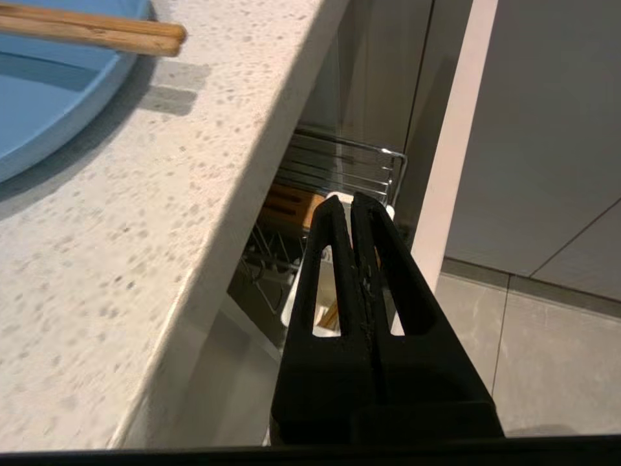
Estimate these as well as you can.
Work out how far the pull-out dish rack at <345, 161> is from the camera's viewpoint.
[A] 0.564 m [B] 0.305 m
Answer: A
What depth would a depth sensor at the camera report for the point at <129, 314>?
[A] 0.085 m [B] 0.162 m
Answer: B
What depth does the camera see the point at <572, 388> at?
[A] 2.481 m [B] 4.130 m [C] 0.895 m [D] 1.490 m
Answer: C
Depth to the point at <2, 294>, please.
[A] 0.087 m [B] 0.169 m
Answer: B
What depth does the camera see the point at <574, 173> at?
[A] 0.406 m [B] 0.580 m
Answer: B
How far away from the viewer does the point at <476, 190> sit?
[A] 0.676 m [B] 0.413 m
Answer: A
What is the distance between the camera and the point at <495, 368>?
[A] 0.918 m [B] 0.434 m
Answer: A
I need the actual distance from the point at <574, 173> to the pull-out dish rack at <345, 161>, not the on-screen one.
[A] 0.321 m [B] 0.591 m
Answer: A
